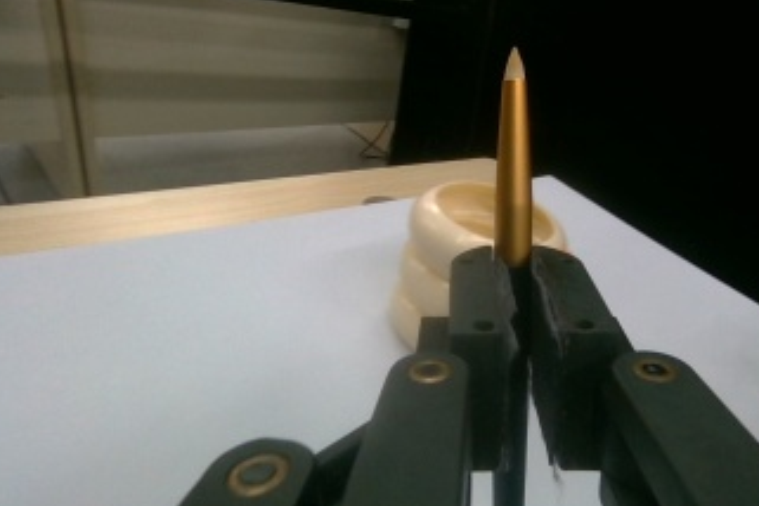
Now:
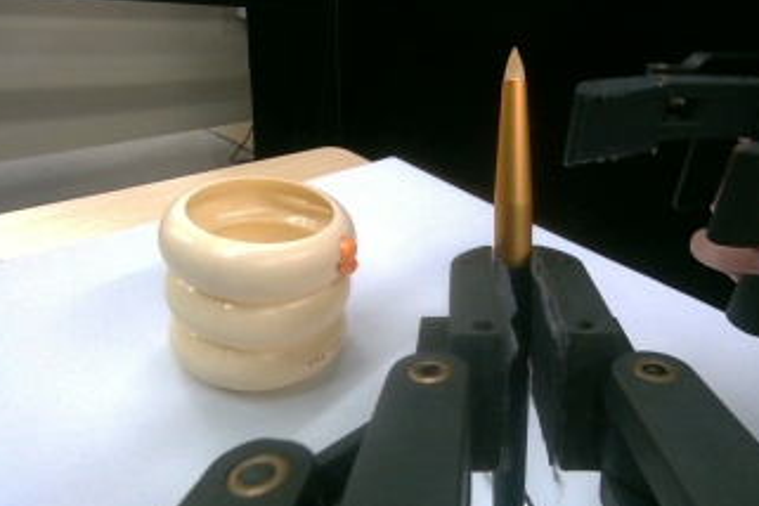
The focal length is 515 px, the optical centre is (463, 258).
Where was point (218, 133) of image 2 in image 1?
[352, 129]
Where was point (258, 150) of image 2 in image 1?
[394, 151]
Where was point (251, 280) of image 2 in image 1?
hidden
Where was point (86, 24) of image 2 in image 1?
[270, 23]
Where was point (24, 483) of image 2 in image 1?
[294, 406]
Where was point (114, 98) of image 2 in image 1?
[280, 88]
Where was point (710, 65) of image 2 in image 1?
moved
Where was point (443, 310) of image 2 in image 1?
hidden
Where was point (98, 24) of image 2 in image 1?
[279, 23]
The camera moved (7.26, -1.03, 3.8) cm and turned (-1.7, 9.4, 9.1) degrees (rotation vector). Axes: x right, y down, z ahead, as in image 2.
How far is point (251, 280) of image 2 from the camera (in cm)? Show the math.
Match in image 1: hidden, so can't triangulate
Depth by eye ≈ 25.2 cm
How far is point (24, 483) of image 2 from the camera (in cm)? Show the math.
Match in image 1: (294, 406)
Lens distortion: small
With the camera's turn undone = (294, 406) rotated by (1.7, -9.4, -9.1) degrees = (223, 432)
Shift in x = 223 - 24 = 199 px
Pixels from centre = 223 - 463 = -240 px
Depth = (focal length * move right - pixels from centre * move ahead) / shift = (515 * 7.26 - (-240) * 3.8) / 199 = (3738.9 - (-912)) / 199 = 4650.9 / 199 = 23.4 cm
